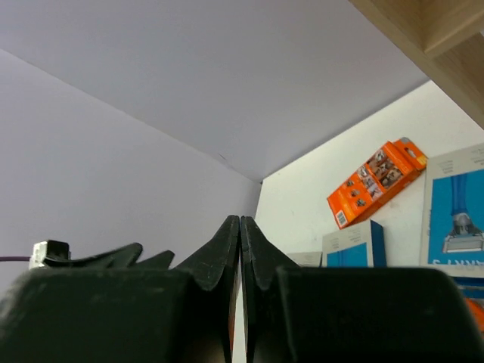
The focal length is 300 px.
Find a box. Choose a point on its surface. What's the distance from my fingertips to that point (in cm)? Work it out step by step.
Where the fingertips would meet: pixel (234, 218), depth ≈ 14.9 cm
Box: pixel (395, 165), depth ≈ 53.0 cm
Ahead = object depth − fingertip depth = 53.0 − 14.9 = 38.1 cm
Right of the fingertips ≈ 28.1 cm
Down from the fingertips ≈ -4.5 cm
Distance = √(ahead² + right² + down²) = √(38.1² + 28.1² + (-4.5)²) = 47.6 cm
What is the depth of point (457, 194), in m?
0.404
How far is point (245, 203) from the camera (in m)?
1.015
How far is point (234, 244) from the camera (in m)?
0.104
